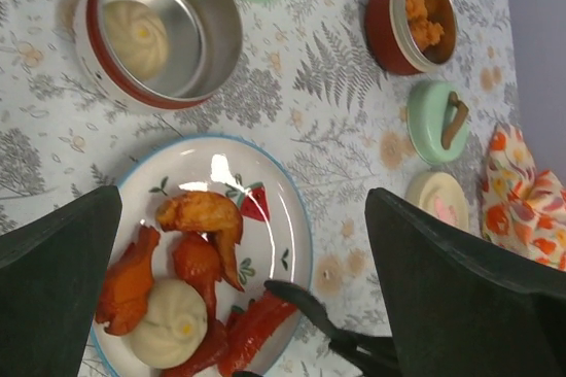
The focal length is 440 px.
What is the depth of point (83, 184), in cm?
31.1
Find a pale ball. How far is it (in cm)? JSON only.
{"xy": [166, 337], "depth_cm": 29.2}
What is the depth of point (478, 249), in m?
0.088
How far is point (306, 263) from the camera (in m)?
0.403
